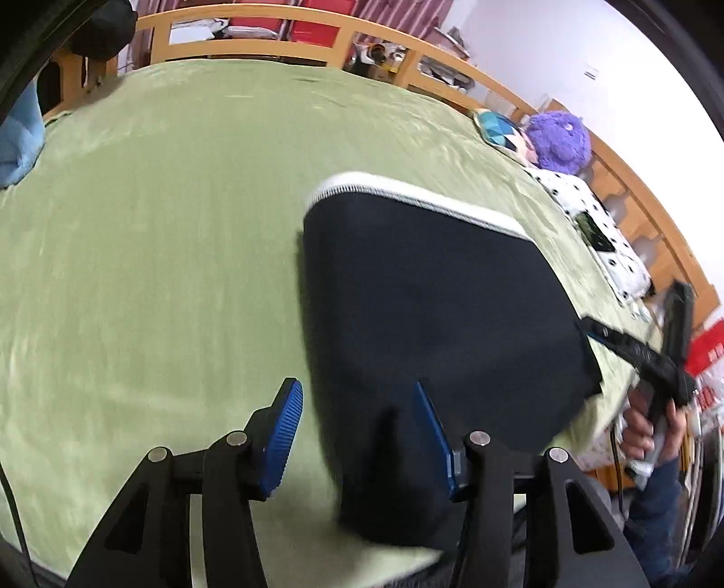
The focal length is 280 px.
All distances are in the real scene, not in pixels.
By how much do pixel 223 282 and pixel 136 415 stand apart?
0.128 m

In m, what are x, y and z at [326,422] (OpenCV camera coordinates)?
(-0.022, 0.074, 0.183)

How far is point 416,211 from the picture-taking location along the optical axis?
9.33 inches

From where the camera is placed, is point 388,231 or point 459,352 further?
point 388,231

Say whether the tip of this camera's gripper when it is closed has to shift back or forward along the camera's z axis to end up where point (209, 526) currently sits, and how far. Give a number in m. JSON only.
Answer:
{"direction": "back", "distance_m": 0.090}

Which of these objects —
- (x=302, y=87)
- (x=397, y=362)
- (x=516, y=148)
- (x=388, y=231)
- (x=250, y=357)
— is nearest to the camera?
(x=397, y=362)

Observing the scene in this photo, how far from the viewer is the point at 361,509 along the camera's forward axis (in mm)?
133

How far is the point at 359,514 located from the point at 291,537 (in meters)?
0.052

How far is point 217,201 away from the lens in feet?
0.839

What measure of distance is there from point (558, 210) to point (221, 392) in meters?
1.071

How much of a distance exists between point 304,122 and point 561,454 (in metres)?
0.558

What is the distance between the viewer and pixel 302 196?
30.1 centimetres

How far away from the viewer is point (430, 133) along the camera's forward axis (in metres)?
0.610

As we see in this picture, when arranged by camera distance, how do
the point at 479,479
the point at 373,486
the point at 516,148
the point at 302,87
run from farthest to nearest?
1. the point at 516,148
2. the point at 302,87
3. the point at 373,486
4. the point at 479,479

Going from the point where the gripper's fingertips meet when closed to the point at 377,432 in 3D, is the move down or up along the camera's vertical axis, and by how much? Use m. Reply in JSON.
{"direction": "down", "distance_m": 0.030}

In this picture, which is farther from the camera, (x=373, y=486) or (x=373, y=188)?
(x=373, y=188)

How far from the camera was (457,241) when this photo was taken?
0.791 ft

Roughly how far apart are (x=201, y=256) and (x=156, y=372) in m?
0.110

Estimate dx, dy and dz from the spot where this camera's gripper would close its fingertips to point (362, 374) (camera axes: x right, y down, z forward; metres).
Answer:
(0.003, -0.001, 0.029)

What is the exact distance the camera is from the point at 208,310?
195 millimetres

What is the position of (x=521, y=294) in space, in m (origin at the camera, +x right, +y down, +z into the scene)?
(0.163, -0.021, 0.245)

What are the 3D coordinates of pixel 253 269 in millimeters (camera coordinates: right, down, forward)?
(-90, -39, 228)

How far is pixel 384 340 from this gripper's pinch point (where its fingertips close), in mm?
50

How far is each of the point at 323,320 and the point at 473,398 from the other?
116 millimetres

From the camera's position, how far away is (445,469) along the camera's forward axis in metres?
0.067

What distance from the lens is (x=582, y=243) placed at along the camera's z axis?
0.687 meters
